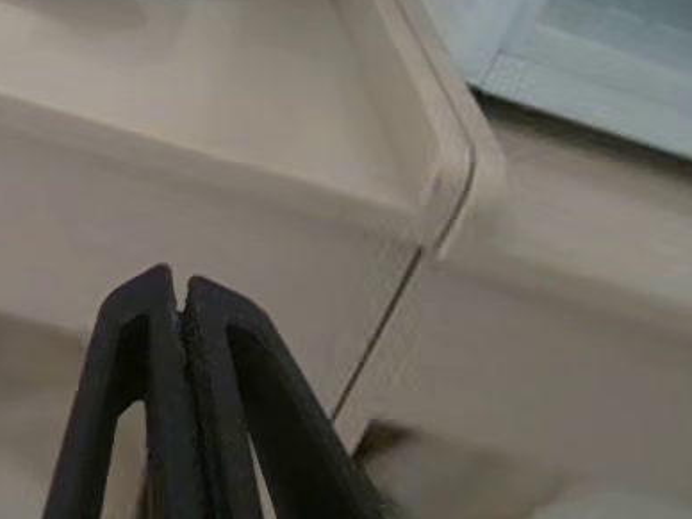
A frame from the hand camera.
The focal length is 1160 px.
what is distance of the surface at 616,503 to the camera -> 73.6 centimetres
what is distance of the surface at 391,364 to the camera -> 54.1 centimetres
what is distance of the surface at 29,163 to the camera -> 45.8 centimetres
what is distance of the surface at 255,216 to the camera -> 48.7 centimetres
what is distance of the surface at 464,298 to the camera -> 52.3 centimetres
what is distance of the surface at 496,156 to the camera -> 50.2 centimetres
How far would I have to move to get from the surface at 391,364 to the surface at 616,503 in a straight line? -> 26.0 centimetres
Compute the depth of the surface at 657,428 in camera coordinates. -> 57.4 centimetres
